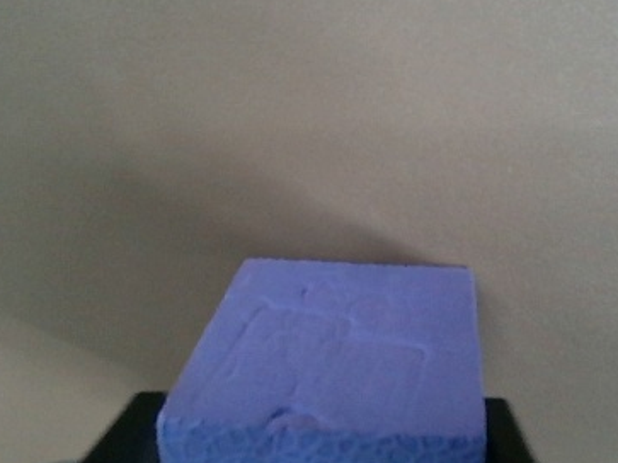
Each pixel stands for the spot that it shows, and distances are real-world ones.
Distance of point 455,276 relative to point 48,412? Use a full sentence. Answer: The real-world distance between point 48,412 and point 455,276 is approximately 13.0 centimetres.
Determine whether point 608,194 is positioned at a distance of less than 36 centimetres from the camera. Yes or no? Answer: Yes.
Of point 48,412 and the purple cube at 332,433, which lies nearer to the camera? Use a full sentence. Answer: Of point 48,412 and the purple cube at 332,433, the lower depth value goes to the purple cube at 332,433.
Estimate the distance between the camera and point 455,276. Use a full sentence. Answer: From the lens, point 455,276 is about 15.7 centimetres away.
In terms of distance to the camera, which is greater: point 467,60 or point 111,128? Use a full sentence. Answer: Of the two, point 467,60 and point 111,128, the farther is point 111,128.
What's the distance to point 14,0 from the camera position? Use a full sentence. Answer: From where the picture was taken, point 14,0 is about 15.2 centimetres away.
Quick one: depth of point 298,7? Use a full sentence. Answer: In camera coordinates, point 298,7 has a depth of 14.2 centimetres.
